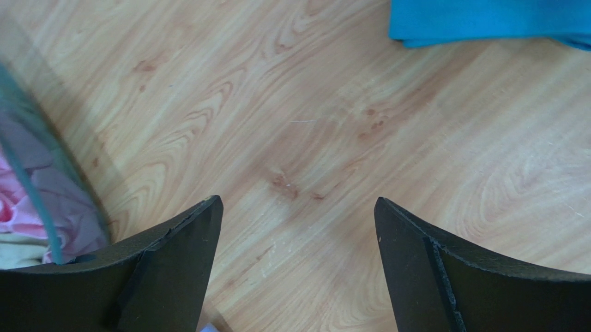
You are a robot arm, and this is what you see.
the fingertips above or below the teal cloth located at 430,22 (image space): Below.
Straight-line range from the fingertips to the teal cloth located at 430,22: 6.3 in.
